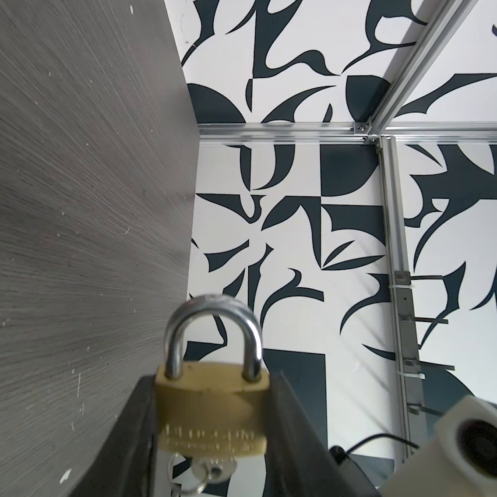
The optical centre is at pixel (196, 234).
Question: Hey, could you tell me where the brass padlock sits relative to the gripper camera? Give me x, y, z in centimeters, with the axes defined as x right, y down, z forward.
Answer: (0.1, 4.6, 8.6)

